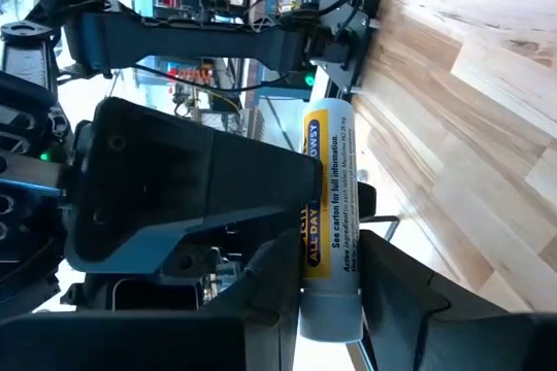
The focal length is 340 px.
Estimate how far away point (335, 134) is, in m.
0.11
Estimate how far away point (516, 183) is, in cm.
30.2
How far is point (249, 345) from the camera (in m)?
0.04
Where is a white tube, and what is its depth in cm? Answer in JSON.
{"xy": [327, 206], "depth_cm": 10.2}
